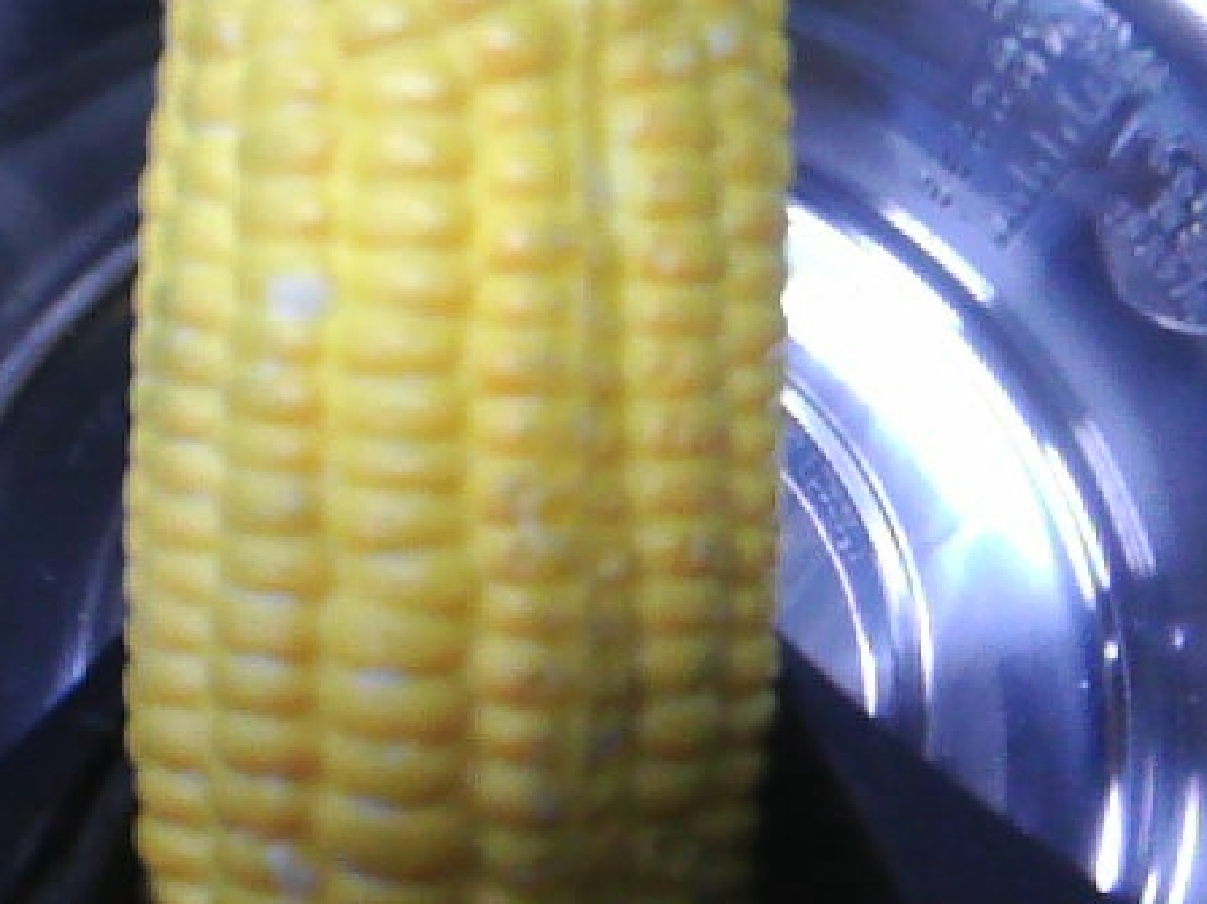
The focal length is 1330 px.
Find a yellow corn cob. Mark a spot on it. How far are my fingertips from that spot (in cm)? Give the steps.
Where the fingertips would meet: pixel (449, 719), depth: about 11.7 cm
Yellow corn cob: pixel (457, 387), depth: about 7.8 cm
Ahead = object depth - fingertip depth = 7.8 - 11.7 = -3.9 cm
Right of the fingertips: about -0.1 cm
Down from the fingertips: about -3.0 cm
Straight-line distance = sqrt(ahead^2 + right^2 + down^2) = sqrt((-3.9)^2 + (-0.1)^2 + (-3.0)^2) = 4.9 cm
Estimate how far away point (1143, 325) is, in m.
0.181
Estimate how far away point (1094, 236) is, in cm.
18.3
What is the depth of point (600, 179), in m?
0.080
